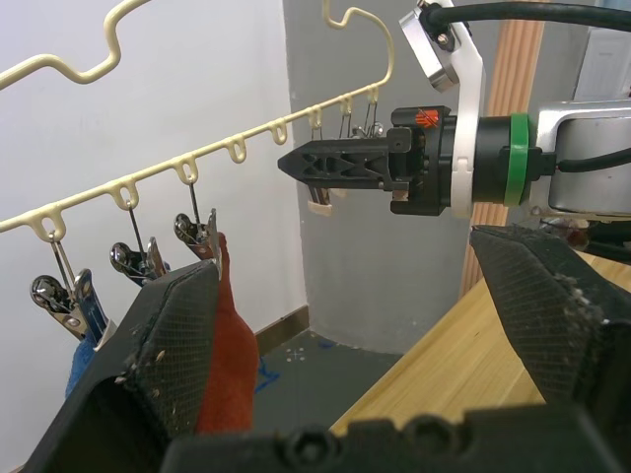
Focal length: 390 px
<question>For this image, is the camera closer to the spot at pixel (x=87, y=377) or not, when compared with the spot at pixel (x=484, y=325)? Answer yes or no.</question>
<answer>Yes</answer>
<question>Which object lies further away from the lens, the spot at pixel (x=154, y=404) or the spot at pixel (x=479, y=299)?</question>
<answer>The spot at pixel (x=479, y=299) is the farther one.</answer>
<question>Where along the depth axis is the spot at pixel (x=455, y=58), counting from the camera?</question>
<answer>I'd say 18.1 centimeters.</answer>
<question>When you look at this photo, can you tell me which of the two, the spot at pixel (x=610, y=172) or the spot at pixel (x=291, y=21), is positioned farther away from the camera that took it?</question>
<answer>The spot at pixel (x=291, y=21) is further away.</answer>
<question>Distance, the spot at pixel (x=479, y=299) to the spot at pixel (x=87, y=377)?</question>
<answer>My estimate is 52.1 centimeters.</answer>
